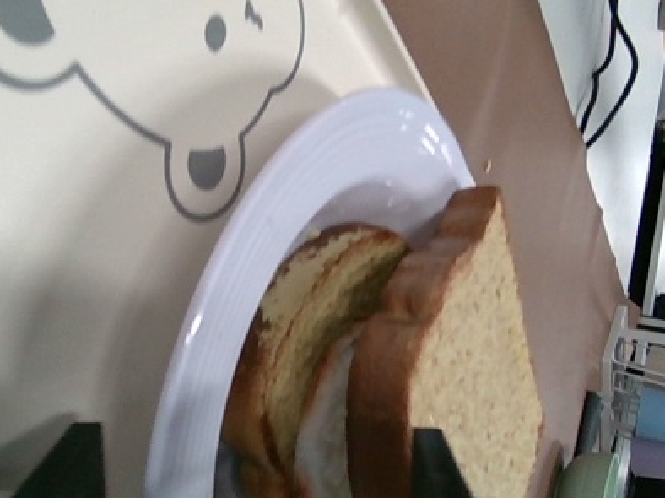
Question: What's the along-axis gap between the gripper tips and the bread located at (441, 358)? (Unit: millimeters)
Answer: 28

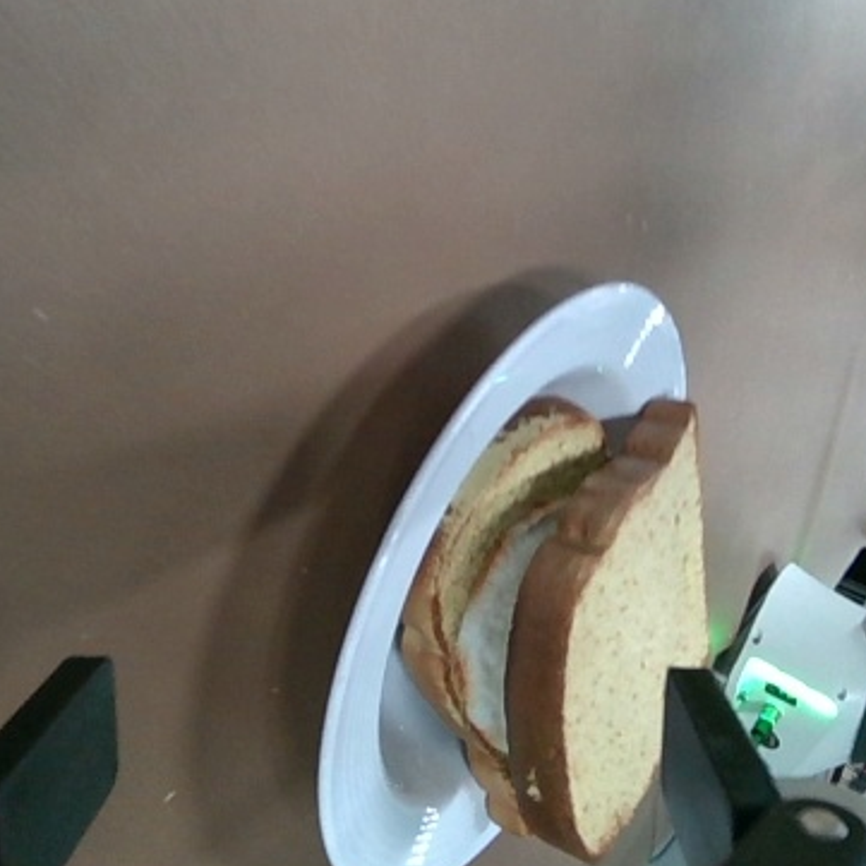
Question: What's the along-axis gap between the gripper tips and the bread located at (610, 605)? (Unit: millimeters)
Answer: 119

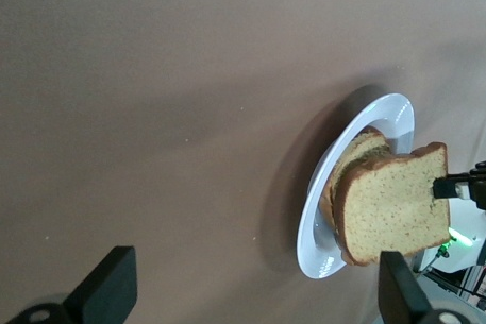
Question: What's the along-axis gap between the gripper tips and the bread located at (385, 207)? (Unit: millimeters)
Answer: 294

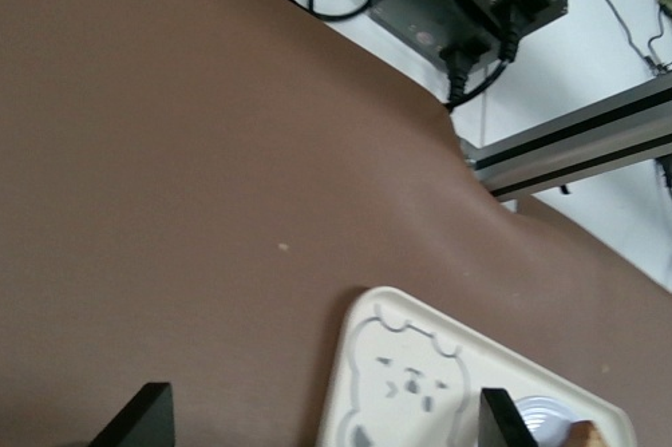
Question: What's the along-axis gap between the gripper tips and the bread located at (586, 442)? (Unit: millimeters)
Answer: 196

